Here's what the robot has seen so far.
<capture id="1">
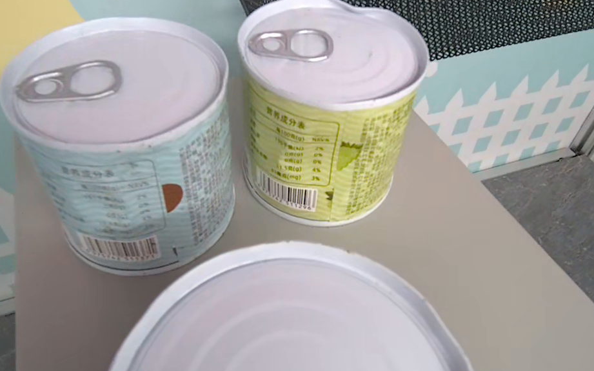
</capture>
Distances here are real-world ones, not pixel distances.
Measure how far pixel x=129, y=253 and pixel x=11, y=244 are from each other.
45.7 cm.
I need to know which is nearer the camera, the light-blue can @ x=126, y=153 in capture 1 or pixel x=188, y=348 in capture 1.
Pixel x=188, y=348 in capture 1.
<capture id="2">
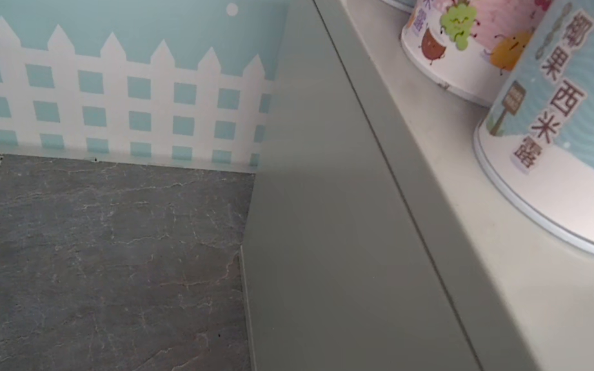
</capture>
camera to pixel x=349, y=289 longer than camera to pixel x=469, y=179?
Yes.
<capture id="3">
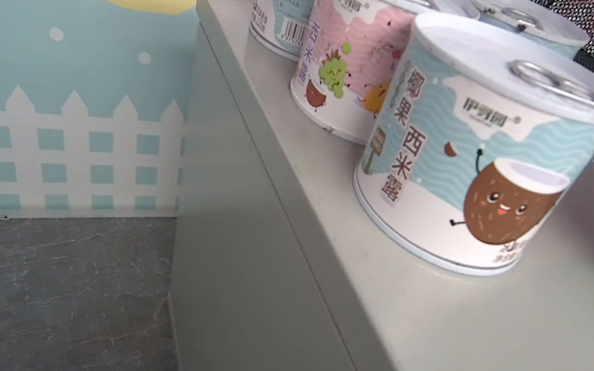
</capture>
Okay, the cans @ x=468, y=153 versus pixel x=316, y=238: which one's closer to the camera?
The cans @ x=468, y=153.
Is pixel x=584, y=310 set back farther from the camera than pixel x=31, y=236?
No.
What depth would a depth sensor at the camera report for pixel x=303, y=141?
20.0 cm.
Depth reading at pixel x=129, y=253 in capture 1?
16.1 cm.
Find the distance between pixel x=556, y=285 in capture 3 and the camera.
16.8 cm.
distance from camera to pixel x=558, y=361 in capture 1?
15.7 cm.
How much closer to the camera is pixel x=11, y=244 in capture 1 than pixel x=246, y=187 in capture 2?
11.2 cm.
